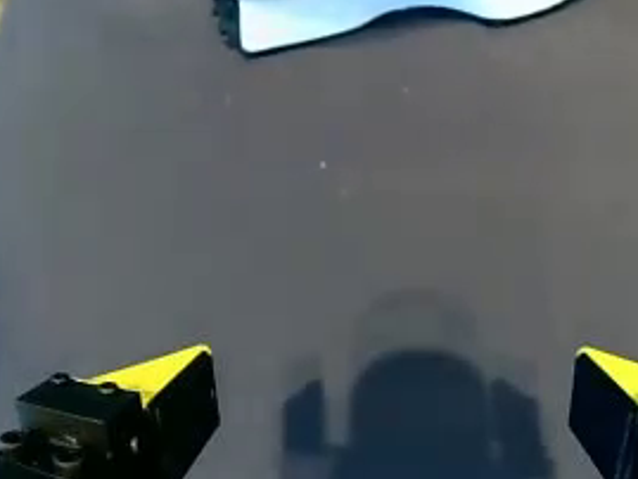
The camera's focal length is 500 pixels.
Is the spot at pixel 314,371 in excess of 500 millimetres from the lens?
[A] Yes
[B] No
B

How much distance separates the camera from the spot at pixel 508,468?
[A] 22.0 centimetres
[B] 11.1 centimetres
A

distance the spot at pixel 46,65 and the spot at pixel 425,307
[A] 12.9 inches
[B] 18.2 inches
A

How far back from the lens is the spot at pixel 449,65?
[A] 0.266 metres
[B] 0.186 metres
A

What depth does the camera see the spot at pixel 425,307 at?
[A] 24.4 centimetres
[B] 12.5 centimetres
A

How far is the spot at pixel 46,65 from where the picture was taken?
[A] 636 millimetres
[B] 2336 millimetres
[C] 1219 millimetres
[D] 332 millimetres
D

